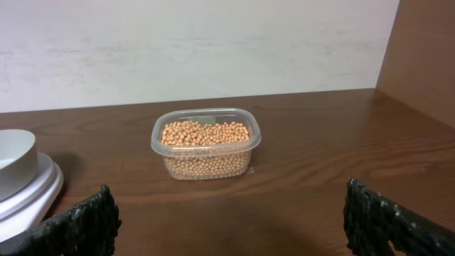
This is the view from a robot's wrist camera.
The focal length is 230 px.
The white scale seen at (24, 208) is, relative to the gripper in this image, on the left.
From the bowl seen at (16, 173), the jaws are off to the right as seen in the photo.
